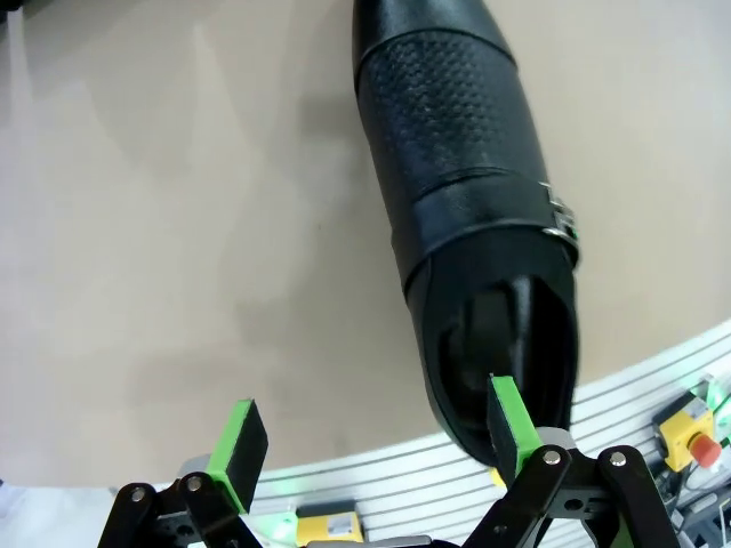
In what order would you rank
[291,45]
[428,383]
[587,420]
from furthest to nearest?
1. [587,420]
2. [291,45]
3. [428,383]

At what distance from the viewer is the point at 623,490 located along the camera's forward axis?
0.245 ft

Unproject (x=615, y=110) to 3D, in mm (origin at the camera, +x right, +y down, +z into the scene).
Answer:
(155, -107, 212)

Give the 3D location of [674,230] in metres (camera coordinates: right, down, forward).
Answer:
(0.218, -0.036, 0.236)

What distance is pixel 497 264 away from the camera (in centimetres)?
13.9

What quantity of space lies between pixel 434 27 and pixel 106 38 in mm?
194

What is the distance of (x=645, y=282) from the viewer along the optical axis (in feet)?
0.808

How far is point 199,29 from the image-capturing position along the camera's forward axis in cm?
19.0

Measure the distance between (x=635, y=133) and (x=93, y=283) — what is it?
1.199 ft

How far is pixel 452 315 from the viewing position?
0.478 ft

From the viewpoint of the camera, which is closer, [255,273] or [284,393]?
[255,273]

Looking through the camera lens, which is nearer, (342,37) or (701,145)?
(342,37)

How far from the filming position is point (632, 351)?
0.263m

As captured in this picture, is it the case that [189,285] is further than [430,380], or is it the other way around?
[189,285]

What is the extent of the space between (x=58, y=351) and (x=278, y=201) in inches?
8.03

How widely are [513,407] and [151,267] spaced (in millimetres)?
213

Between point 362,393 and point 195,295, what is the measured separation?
0.121 meters

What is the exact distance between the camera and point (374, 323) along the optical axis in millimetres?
245

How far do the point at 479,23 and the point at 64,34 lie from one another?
252 mm

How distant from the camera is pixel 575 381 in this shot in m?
0.161

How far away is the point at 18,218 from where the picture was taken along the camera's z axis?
21.3 cm

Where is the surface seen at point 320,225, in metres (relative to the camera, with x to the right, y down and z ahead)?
(-0.026, -0.031, 0.227)

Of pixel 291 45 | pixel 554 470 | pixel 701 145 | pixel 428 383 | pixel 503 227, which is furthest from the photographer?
pixel 701 145
